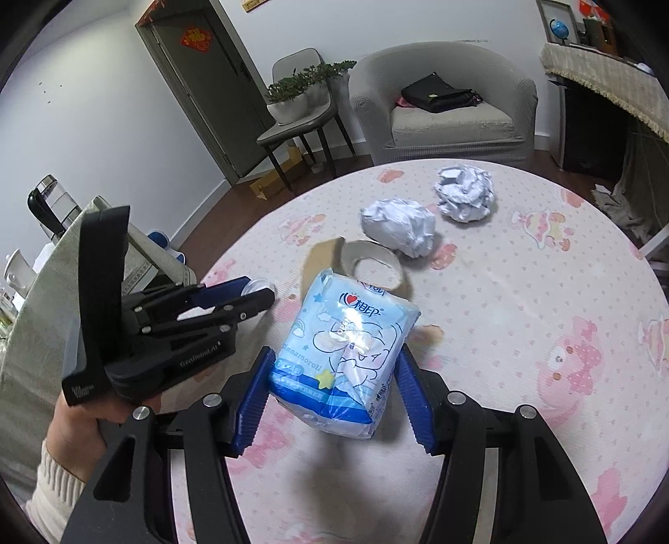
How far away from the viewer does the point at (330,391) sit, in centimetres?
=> 9.6 cm
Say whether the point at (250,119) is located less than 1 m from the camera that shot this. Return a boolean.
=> false
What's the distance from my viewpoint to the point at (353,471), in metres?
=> 0.112 m
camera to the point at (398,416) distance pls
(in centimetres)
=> 12.5 cm
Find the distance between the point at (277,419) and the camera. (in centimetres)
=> 14.8 cm
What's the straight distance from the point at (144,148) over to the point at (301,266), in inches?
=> 82.2 in
